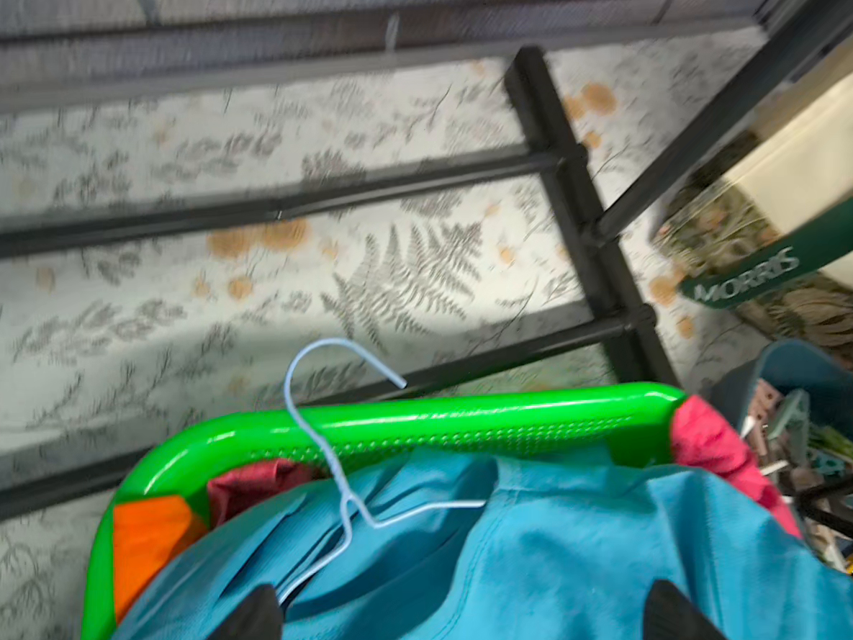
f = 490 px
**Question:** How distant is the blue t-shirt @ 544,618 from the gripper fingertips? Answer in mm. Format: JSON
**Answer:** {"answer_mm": 192}

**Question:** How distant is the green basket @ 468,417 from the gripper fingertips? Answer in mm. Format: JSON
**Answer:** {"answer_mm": 195}

